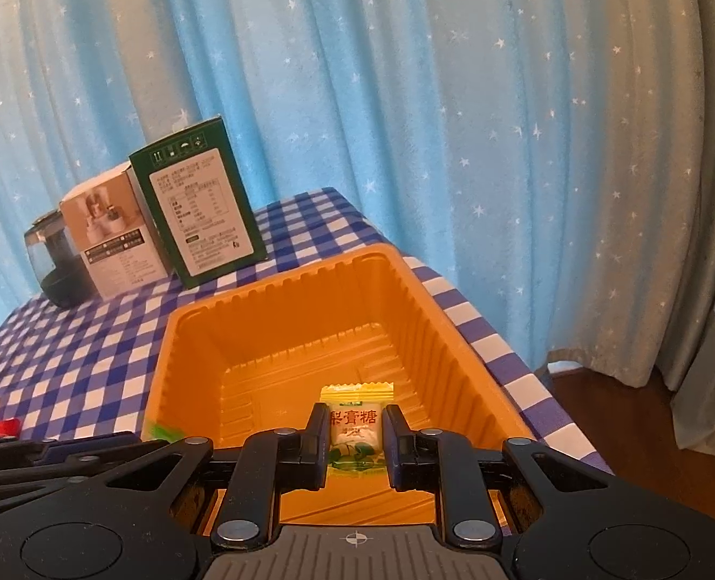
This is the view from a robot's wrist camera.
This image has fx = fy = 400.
Say how far the point at <587, 140> is from the point at <258, 284>. Use centimetres. Return JSON. -> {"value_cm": 82}
Which is closer to where the photo was taken from, the point at <258, 284> or the point at <587, 140>? Return JSON. -> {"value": "point at <258, 284>"}
Of the two, the point at <675, 444> and the point at <226, 429>, which one is farther back? Return JSON. -> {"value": "point at <675, 444>"}
How far is the point at <675, 444> away from the point at <210, 372> (centimetres)? Return JSON. -> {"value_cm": 125}
